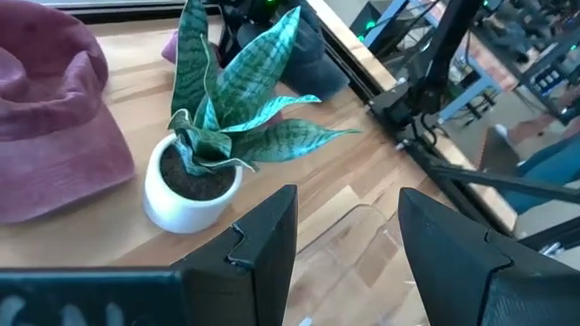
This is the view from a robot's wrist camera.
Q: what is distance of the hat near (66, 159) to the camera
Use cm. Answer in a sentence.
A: I'd say 31 cm.
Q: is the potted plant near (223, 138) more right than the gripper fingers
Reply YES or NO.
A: NO
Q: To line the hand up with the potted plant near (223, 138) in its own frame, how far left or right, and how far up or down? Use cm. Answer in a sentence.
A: Go 9 cm left and 3 cm down.
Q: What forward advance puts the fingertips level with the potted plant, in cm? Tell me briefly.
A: About 15 cm along the axis.
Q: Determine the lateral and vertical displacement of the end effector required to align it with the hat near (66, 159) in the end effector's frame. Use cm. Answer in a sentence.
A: You'd move 26 cm left and 6 cm down.
